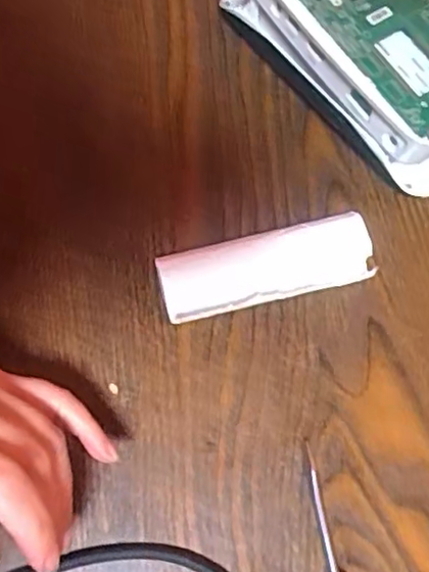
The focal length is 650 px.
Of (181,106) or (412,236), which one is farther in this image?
(181,106)

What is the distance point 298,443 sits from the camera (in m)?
0.304

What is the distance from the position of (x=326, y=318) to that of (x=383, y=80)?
12.1 cm

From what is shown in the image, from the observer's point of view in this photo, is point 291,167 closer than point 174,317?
No

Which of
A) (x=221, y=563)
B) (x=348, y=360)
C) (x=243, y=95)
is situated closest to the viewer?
(x=221, y=563)

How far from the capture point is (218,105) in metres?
0.362

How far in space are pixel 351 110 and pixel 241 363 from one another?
136 mm

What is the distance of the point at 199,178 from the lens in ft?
1.135

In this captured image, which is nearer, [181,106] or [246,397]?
[246,397]

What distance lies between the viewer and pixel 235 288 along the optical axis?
1.012ft

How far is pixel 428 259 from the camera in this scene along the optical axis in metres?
0.333

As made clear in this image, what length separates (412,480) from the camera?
30.2 cm

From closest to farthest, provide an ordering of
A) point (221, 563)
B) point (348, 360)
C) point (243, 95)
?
1. point (221, 563)
2. point (348, 360)
3. point (243, 95)

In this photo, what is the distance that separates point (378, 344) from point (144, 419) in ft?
0.388

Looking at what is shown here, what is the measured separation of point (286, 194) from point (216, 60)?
0.097 m

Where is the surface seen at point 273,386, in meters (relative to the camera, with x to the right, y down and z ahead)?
(0.028, 0.047, 0.312)

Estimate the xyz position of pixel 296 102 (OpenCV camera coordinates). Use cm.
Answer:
(4.5, -10.1, 35.1)

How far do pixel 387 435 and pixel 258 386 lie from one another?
0.063m

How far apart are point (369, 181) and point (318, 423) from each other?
0.128 metres

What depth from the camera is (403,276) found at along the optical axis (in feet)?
1.084

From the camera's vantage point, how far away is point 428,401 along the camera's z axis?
0.313 metres

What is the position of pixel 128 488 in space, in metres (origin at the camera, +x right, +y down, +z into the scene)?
(-0.038, 0.090, 0.296)

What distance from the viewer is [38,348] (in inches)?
12.26
